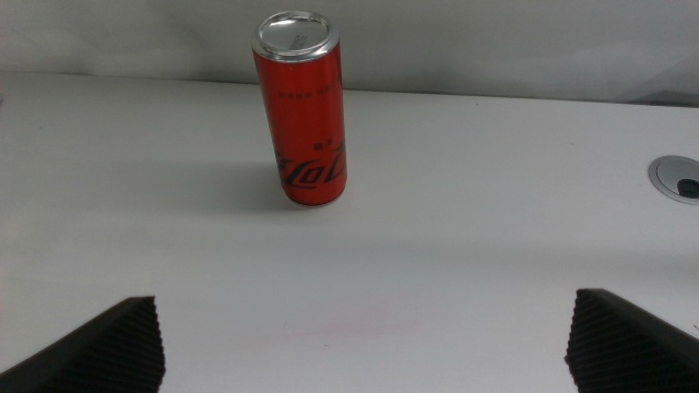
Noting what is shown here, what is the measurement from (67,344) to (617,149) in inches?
18.73

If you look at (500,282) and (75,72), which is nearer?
(500,282)

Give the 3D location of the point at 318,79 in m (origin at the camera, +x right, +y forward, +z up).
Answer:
(-0.015, 0.320, 0.078)

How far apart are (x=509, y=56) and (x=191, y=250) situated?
0.359 metres

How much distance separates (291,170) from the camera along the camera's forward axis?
386 mm

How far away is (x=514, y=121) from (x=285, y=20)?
25.6 centimetres

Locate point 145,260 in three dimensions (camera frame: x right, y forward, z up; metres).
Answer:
(-0.153, 0.385, -0.048)

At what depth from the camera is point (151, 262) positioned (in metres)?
0.384

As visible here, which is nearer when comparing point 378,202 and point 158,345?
point 158,345

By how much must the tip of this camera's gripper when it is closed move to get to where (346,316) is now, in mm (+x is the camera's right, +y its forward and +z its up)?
(-4, 228, -50)

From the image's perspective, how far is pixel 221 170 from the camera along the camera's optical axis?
0.451m

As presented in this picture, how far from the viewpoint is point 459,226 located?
0.396 meters

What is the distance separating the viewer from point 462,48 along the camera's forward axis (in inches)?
19.60

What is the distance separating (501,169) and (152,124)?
13.40 inches

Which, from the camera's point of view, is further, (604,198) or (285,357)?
(604,198)

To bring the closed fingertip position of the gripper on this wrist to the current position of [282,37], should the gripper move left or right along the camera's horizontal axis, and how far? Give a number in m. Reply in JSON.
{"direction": "left", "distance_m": 0.046}

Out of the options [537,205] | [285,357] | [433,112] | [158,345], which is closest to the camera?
[158,345]

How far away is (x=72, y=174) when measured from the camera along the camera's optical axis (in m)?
0.452

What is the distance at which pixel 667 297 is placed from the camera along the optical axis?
0.349 m

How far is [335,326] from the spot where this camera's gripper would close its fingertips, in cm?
23.1

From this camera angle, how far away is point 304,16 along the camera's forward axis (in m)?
0.335

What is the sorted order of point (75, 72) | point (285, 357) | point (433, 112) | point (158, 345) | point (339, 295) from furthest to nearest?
point (75, 72), point (433, 112), point (339, 295), point (285, 357), point (158, 345)

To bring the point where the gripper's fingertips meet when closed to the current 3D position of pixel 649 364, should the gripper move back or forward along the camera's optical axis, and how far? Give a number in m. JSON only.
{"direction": "back", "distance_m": 0.029}

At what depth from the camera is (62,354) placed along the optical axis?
8.9 cm

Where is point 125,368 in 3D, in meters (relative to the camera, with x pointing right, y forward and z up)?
(-0.045, 0.103, -0.035)

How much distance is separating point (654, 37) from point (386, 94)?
0.262m

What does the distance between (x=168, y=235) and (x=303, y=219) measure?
0.358 ft
